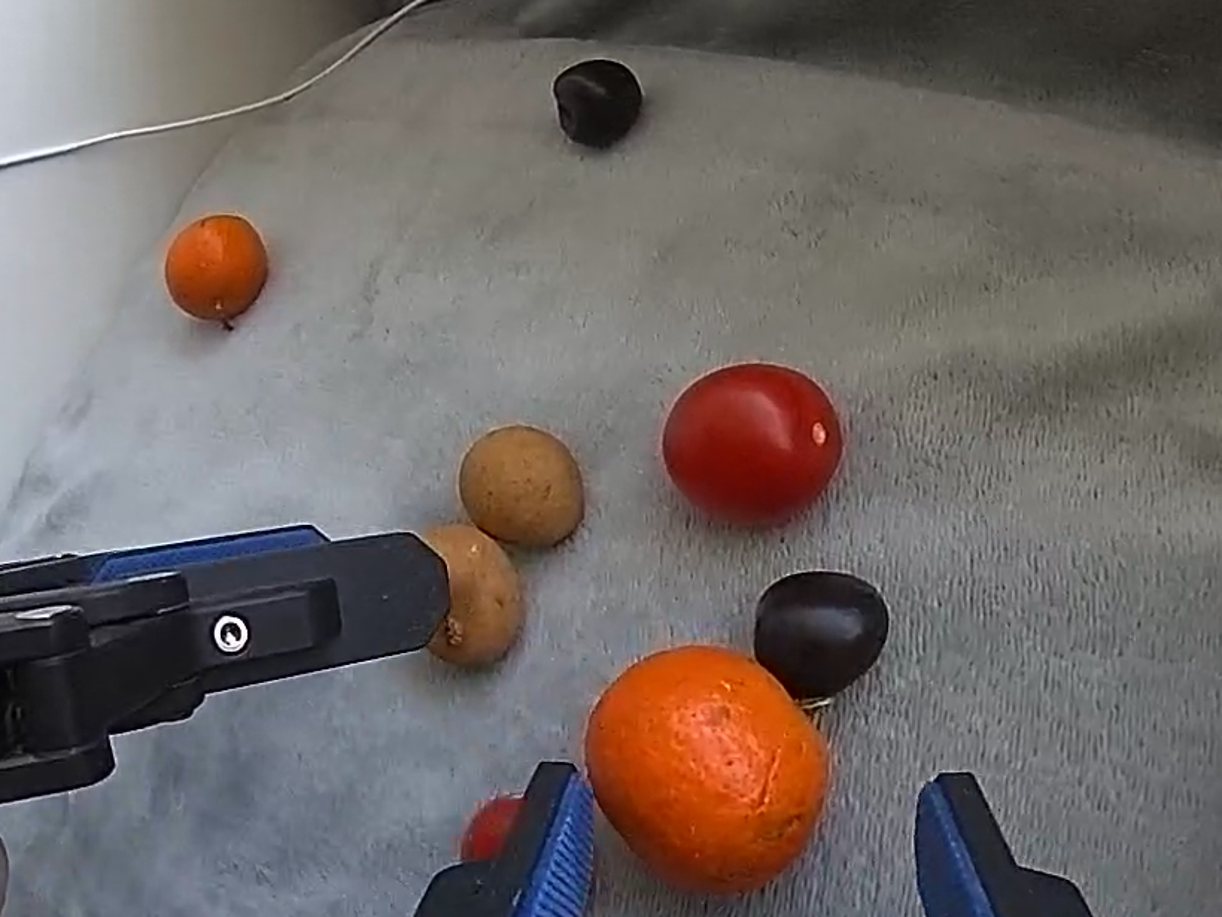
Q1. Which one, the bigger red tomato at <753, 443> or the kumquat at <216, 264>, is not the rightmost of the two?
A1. the kumquat

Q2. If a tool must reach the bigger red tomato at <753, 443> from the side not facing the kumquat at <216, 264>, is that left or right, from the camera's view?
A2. right

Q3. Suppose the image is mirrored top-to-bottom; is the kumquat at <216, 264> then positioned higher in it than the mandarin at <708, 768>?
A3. no

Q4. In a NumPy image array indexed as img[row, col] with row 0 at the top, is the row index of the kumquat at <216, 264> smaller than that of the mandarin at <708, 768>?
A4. yes

